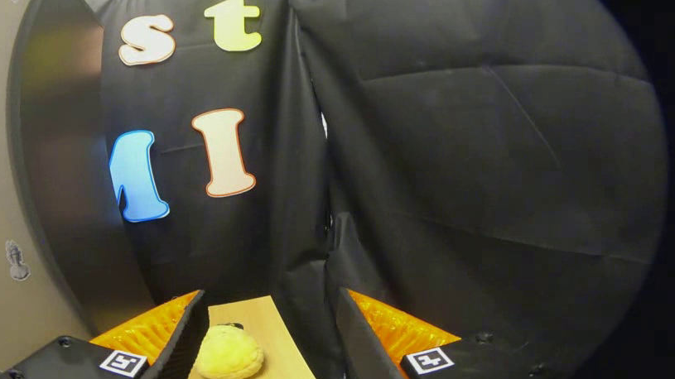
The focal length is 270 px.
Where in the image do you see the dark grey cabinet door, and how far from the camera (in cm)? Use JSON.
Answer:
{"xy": [63, 153], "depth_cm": 21.7}

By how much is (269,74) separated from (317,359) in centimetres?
130.2

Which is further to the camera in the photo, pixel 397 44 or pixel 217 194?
pixel 217 194

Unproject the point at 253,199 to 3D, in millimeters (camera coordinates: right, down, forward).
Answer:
(-286, 38, 873)

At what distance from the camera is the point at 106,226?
0.35m

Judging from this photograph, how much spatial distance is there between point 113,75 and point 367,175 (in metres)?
0.84

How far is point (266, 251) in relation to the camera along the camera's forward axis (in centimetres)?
93.3

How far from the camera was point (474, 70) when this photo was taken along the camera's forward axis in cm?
42.1

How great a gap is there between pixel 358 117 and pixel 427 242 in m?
0.41

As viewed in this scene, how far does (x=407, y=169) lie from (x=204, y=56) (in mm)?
754

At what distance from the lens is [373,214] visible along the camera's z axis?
718mm

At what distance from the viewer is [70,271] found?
0.622ft

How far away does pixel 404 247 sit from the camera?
64.7 centimetres

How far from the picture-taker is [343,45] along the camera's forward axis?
0.67m

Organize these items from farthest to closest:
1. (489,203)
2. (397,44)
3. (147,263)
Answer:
(147,263)
(397,44)
(489,203)

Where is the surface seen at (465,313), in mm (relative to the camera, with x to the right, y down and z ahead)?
(317, 314, 501)

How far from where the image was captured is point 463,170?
1.624ft

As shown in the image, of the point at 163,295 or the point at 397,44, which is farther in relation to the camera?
the point at 163,295
